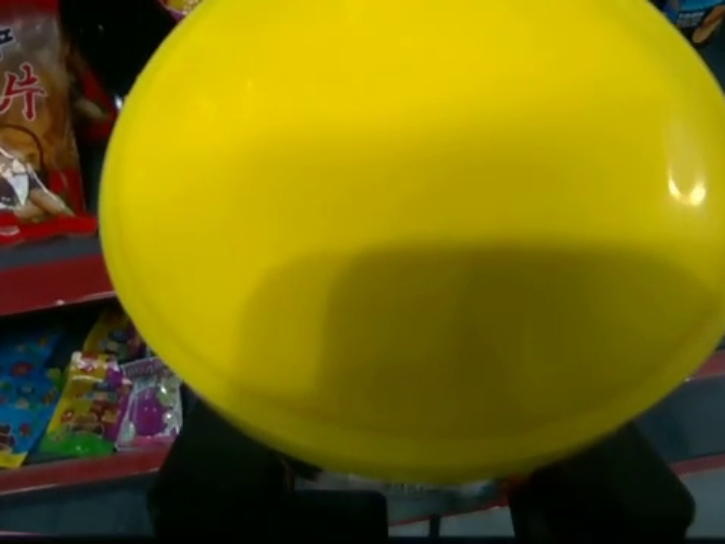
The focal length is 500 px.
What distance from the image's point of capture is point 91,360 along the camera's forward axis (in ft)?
2.611

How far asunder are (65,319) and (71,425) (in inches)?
8.87

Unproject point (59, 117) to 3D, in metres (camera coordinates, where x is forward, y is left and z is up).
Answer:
(0.436, 0.273, 0.140)

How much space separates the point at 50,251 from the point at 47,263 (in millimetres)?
12

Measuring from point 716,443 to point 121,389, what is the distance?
3.871ft

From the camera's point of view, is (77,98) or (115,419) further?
(115,419)

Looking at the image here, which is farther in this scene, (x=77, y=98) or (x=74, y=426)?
(x=74, y=426)

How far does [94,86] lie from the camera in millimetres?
517

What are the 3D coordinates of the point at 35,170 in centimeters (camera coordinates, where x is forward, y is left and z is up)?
(40.1, 27.2, 8.5)

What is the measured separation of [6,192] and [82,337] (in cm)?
51.9

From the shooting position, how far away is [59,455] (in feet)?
2.313

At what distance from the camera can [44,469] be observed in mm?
703

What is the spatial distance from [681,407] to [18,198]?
127.1 cm

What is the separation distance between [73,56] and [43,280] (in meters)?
0.258

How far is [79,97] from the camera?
0.499 meters

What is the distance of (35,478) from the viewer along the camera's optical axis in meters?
0.710

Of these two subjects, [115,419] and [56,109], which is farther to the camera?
[115,419]

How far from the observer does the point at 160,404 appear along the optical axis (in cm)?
73.0

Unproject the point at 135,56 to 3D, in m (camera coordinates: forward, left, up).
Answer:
(0.538, 0.251, 0.239)

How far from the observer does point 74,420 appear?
0.731 meters

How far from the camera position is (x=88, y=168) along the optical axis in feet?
1.547
